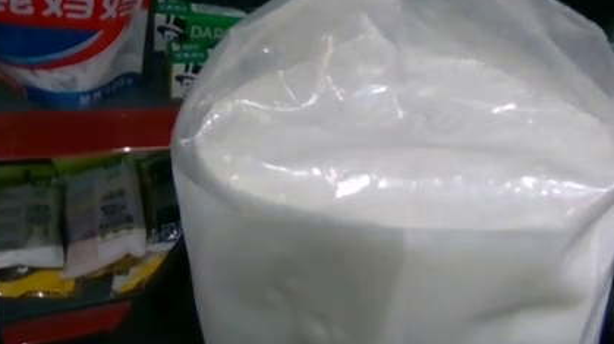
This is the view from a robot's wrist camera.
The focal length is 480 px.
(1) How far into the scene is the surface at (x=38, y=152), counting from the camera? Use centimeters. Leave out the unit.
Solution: 41.0
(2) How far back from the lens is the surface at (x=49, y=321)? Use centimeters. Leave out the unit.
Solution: 69.2
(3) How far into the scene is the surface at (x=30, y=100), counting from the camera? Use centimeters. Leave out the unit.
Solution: 40.2
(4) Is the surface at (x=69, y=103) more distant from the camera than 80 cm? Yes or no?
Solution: no
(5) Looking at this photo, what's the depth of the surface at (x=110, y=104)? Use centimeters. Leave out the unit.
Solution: 41.6
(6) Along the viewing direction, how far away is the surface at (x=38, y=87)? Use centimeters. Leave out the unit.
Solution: 38.9
